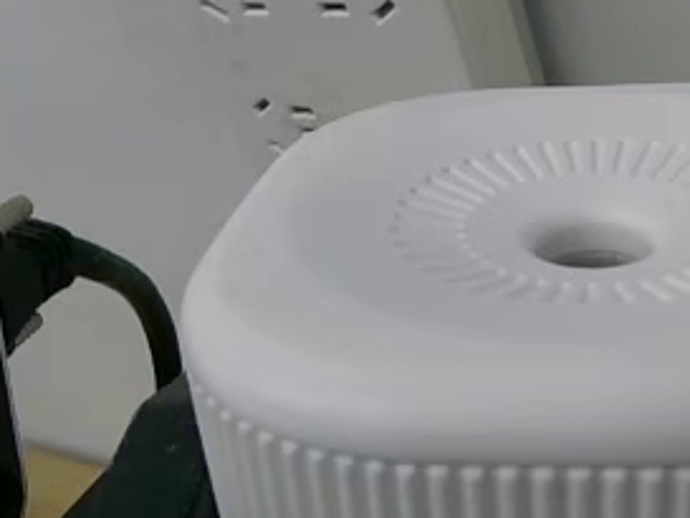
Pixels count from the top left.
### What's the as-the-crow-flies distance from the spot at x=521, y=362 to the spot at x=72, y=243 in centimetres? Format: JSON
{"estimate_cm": 12.2}

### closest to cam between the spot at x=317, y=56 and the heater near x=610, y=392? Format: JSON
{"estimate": "heater near x=610, y=392"}

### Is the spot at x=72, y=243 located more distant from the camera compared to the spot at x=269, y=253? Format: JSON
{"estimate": true}

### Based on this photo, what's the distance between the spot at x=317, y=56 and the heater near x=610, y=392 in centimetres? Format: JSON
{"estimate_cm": 17.2}

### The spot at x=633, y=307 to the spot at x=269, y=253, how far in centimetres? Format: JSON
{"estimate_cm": 2.5}

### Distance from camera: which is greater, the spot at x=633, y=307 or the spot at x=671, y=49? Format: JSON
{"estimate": "spot at x=671, y=49"}

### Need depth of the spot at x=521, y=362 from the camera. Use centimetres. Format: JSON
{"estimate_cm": 5.5}

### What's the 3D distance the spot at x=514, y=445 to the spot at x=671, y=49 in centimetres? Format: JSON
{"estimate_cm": 17.2}

